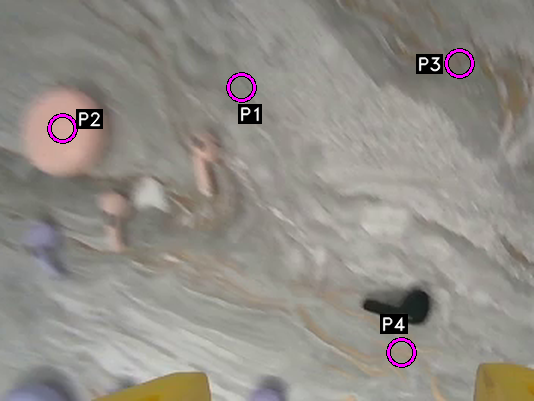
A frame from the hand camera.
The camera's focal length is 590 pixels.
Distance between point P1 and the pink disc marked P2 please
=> 4.1 inches
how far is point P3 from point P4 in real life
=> 5.5 inches
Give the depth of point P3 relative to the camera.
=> 10.7 inches
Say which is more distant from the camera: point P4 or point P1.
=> Point P1
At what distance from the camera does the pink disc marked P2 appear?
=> 13.4 inches
